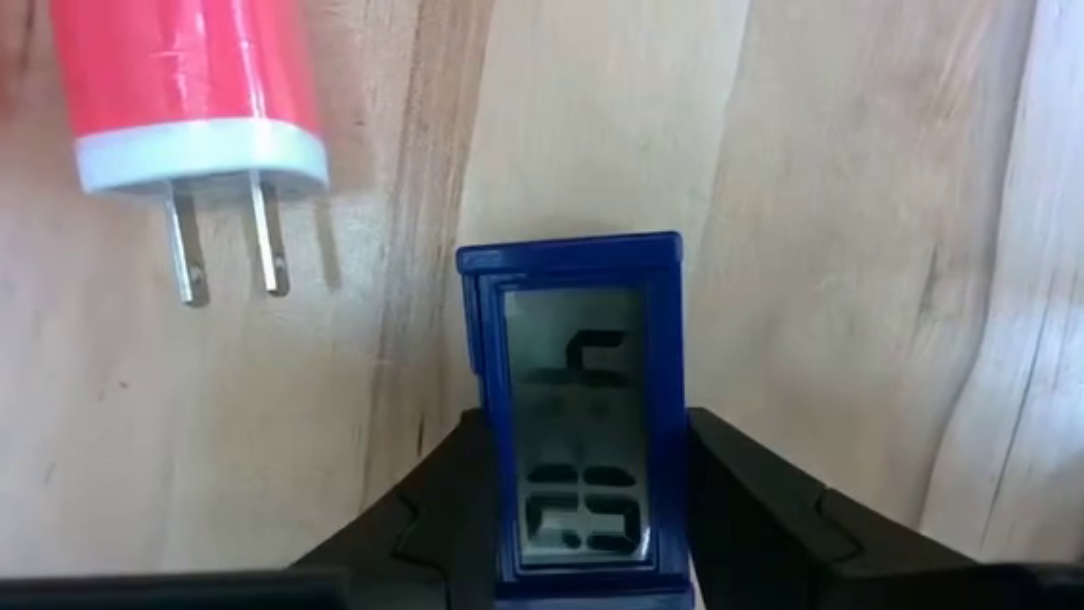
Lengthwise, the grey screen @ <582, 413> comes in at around 2 in.
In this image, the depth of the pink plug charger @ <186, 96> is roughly 3 in.
